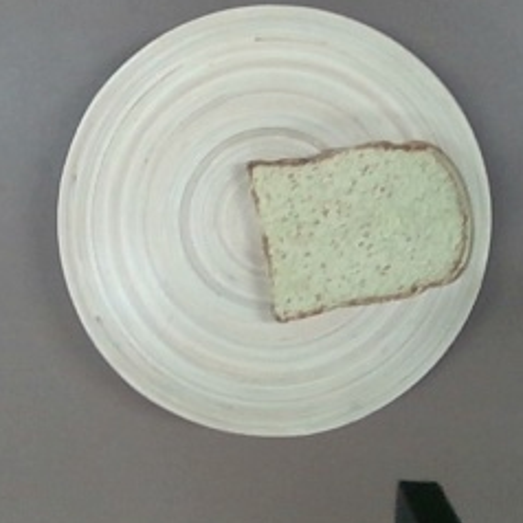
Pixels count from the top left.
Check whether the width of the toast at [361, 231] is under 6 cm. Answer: No.
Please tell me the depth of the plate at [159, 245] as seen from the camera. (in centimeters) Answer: About 62.2 cm.
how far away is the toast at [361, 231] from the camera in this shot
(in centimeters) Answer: About 59.3 cm.
